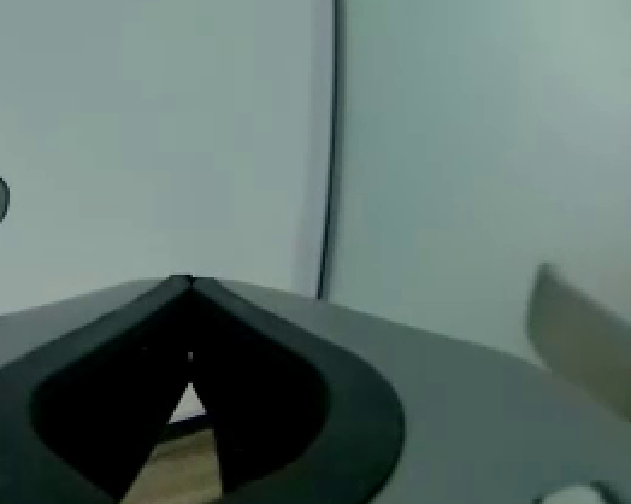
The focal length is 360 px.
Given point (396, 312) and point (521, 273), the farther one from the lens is point (396, 312).
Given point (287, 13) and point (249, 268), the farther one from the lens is point (249, 268).
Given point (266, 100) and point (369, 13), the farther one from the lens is point (266, 100).
